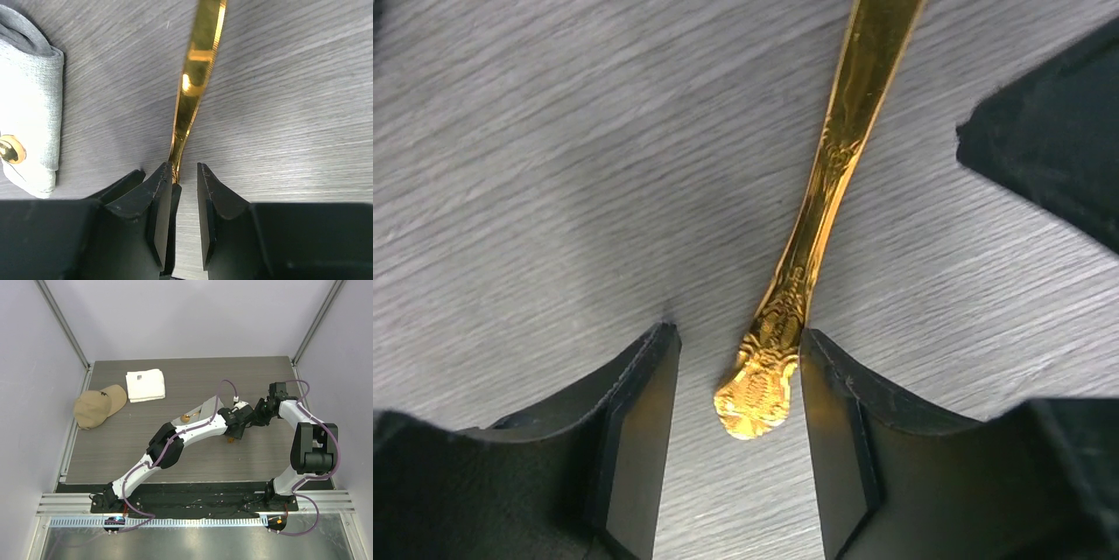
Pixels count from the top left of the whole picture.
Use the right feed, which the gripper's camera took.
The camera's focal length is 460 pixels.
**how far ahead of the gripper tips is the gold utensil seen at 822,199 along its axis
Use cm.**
about 2.6 cm

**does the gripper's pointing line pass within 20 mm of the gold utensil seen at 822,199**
no

